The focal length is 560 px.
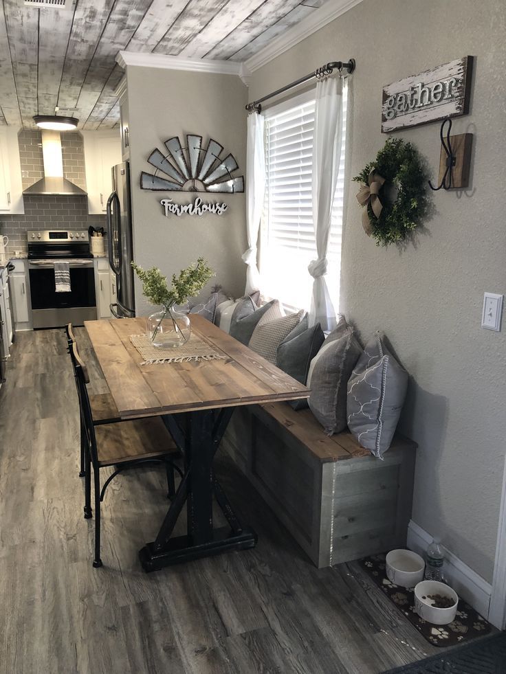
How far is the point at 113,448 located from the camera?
2.55 meters

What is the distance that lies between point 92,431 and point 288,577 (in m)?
1.05

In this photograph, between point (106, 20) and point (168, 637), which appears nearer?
point (168, 637)

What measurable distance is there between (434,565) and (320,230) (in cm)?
178

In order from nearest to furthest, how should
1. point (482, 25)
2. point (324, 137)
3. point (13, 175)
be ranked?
point (482, 25), point (324, 137), point (13, 175)

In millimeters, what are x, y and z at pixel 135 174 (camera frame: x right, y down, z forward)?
(-870, -1197, 4152)

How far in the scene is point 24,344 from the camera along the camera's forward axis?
257 inches

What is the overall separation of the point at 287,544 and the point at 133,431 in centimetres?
91

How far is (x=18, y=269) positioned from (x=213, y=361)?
533cm

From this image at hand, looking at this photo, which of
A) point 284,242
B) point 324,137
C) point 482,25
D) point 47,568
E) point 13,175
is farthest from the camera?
point 13,175

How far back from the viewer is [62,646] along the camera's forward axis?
2.02m

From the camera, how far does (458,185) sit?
2.11 m

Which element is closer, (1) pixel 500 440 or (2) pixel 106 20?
(1) pixel 500 440

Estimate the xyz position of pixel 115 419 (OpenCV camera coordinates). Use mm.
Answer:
(-686, 412, 2814)

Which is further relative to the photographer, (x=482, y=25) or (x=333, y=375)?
(x=333, y=375)

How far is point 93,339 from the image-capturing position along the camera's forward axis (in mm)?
3148

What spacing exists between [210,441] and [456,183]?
1450mm

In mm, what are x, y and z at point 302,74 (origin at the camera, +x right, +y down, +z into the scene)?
(299, -1597, 3424)

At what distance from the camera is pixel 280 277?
13.3ft

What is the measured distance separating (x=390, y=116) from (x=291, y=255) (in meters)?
1.46

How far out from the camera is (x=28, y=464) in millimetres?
3475

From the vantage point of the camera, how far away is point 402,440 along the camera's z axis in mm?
2529

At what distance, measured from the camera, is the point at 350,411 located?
250 centimetres
